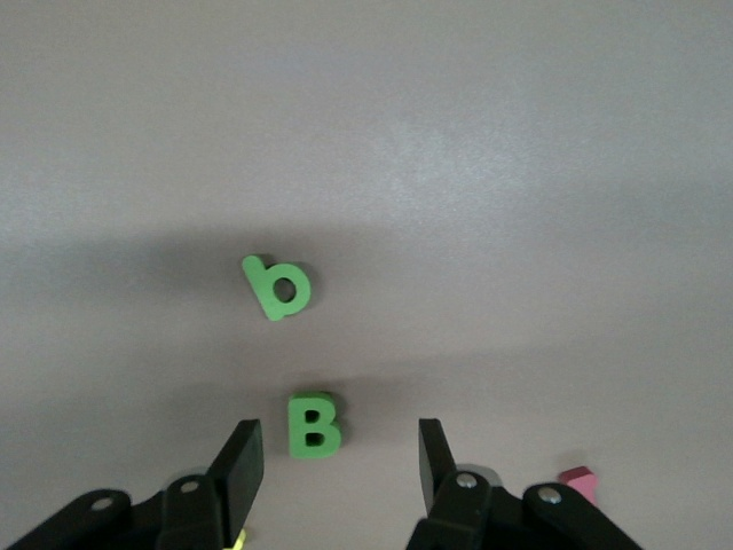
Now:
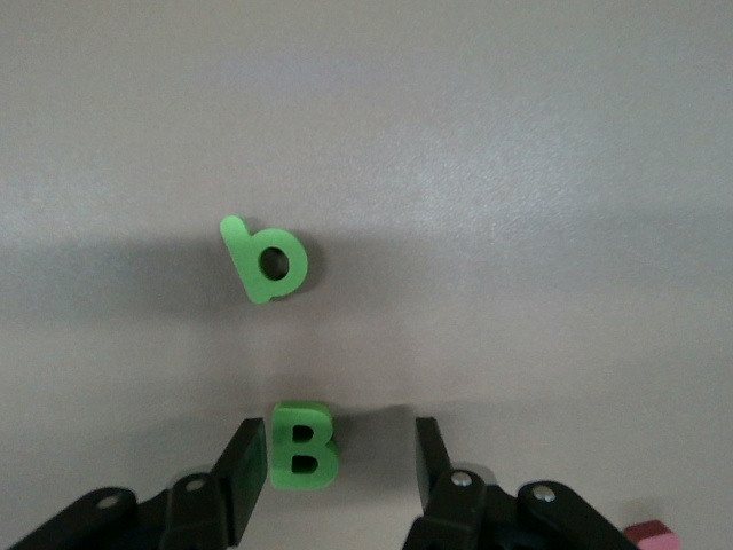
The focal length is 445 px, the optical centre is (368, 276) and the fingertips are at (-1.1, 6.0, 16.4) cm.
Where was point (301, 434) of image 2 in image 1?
[311, 416]
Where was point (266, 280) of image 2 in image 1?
[279, 302]
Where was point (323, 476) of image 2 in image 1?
[329, 447]
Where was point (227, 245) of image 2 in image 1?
[247, 276]
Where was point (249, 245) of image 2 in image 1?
[264, 277]
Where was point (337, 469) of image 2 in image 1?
[340, 441]
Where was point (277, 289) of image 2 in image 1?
[288, 309]
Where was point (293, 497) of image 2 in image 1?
[306, 465]
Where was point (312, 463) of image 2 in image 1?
[320, 438]
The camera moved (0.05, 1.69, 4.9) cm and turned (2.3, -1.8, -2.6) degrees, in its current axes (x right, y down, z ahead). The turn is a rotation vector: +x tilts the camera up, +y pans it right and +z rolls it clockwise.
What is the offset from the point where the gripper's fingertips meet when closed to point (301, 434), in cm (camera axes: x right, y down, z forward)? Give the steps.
Match in image 1: (311, 416)
Lens distortion: small
Without the rotation = (311, 416) rotated by (-2.3, 1.8, 2.6) degrees = (318, 433)
Disparity in x = 318 − 301 = 17 px
Pixels from centre = 318 − 368 = -50 px
Depth = (focal length × move right − pixels from centre × move ahead) ÷ disparity = (445 × 0.05 − (-50) × 4.9) ÷ 17 = (22.25 − (-245)) ÷ 17 = 267.25 ÷ 17 = 15.7 cm
Right of the camera = (x − centre x) × depth ÷ focal length = (301 − 368) × 15.7 ÷ 445 = -2.4 cm
Down from the camera = (y − centre y) × depth ÷ focal length = (434 − 276) × 15.7 ÷ 445 = 5.6 cm
Offset = (right, down, depth) − fingertips = (-2.4, 5.6, 15.7) − (-1.1, 6.0, 16.4) = (-1.3, -0.4, -0.7) cm
Between the fingers? yes
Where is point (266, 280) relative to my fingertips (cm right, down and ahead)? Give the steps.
Match in image 1: (279, 302)
Lens distortion: small
Without the rotation = (279, 302) rotated by (-2.3, 1.8, 2.6) degrees = (292, 316)
Disparity in y = 316 − 280 = 36 px
Pixels from centre = 316 − 276 = 40 px
Depth = (focal length × move down − pixels from centre × move ahead) ÷ disparity = (445 × 1.69 − 40 × 4.9) ÷ 36 = (752.05 − 196) ÷ 36 = 556.05 ÷ 36 = 15.4 cm
Right of the camera = (x − centre x) × depth ÷ focal length = (266 − 368) × 15.4 ÷ 445 = -3.5 cm
Down from the camera = (y − centre y) × depth ÷ focal length = (280 − 276) × 15.4 ÷ 445 = 0.1 cm
Offset = (right, down, depth) − fingertips = (-3.5, 0.1, 15.4) − (-1.1, 6.0, 16.4) = (-2.4, -5.9, -1.0) cm
Between the fingers? no
